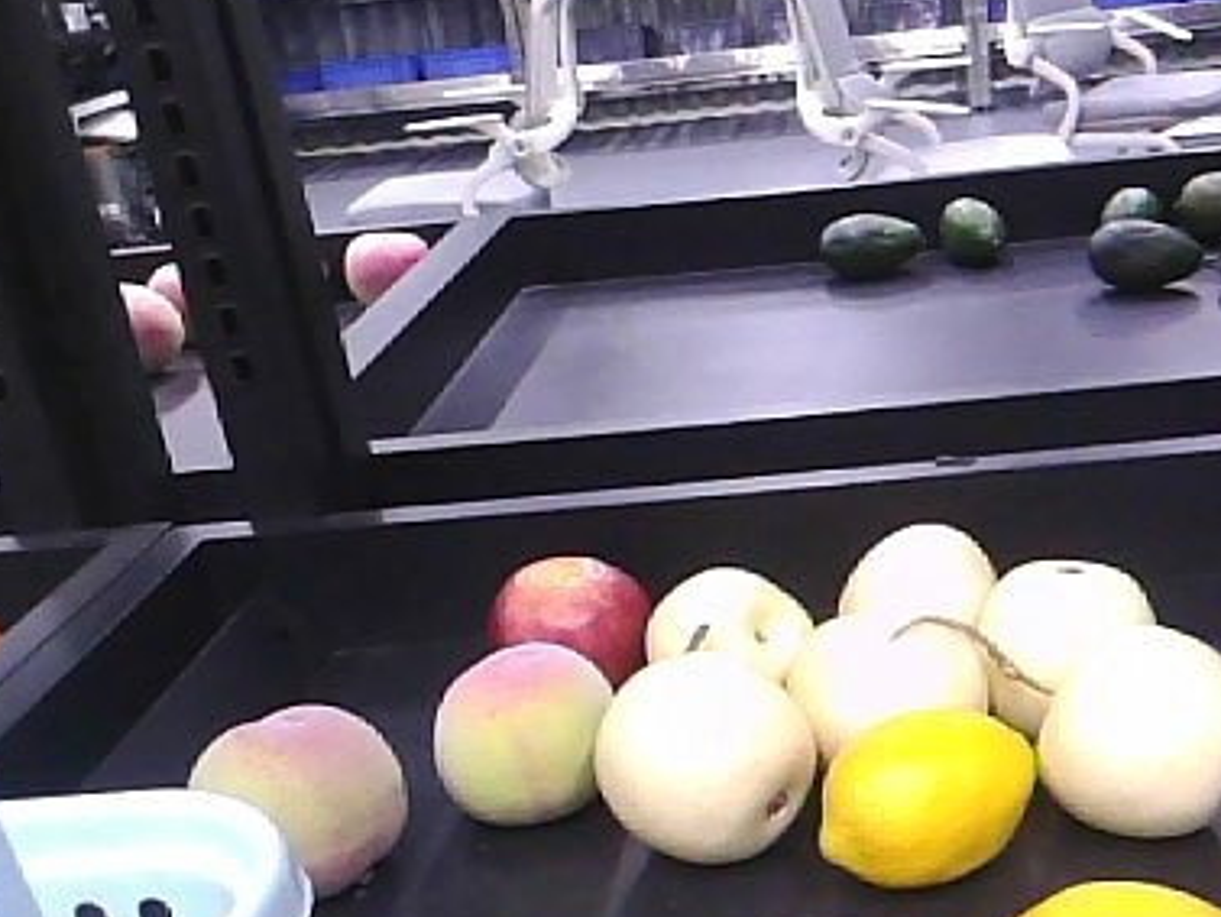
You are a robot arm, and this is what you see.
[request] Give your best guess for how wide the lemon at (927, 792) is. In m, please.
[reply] About 0.078 meters.
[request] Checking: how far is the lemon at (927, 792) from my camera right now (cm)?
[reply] Roughly 58.8 centimeters.
